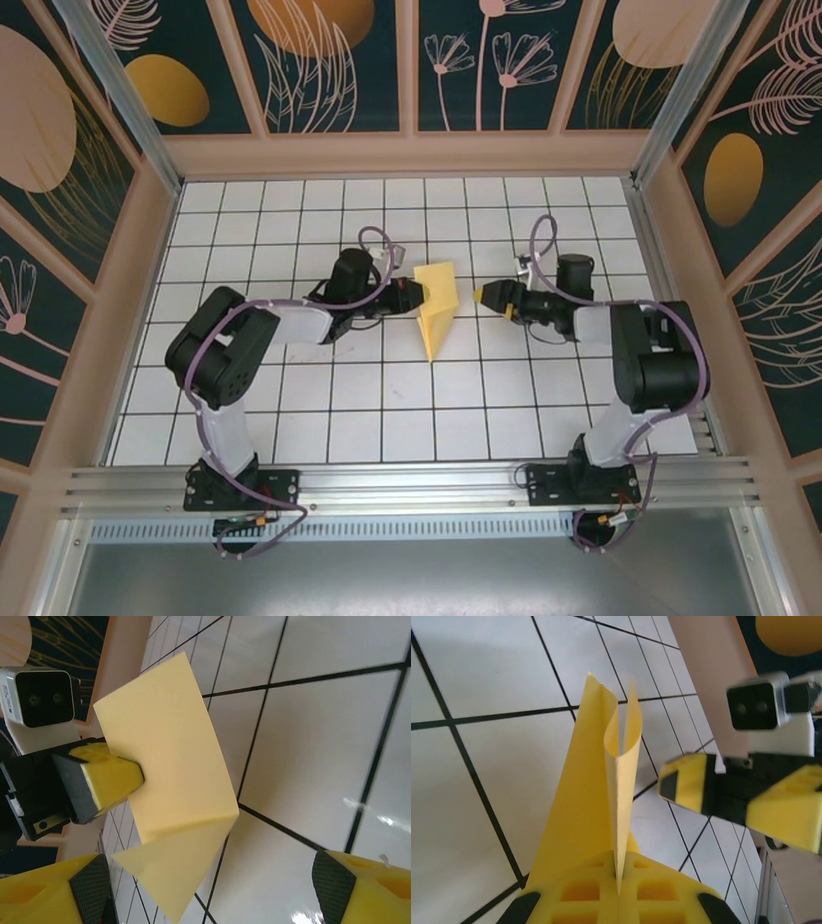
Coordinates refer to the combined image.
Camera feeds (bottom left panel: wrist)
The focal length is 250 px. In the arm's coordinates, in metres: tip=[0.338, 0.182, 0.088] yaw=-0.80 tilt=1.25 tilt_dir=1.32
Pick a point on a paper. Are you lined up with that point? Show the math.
Paper: at (173, 751)
Where the gripper would land if it went straight down: (338, 875)
Error right in the picture ≈ -0.037 m
Error up in the picture ≈ 0.071 m
Picture right, in the arm's axes = (cos(yaw), sin(yaw)) = (cos(-0.80), sin(-0.80)) = (0.697, -0.717)
Picture up, in the arm's axes = (-sin(yaw), cos(yaw)) = (0.717, 0.697)
Move = error right * picture right + error up * picture up = -0.037 * (0.697, -0.717) + 0.071 * (0.717, 0.697) = (0.025, 0.076) m
Goal = tip + move = (0.338, 0.182) + (0.025, 0.076) = (0.363, 0.258) m
Distance to move = sqrt(0.025^2 + 0.076^2) = 0.080 m
Lined up (within 0.02 m)? 0.080 >= 0.02, so no
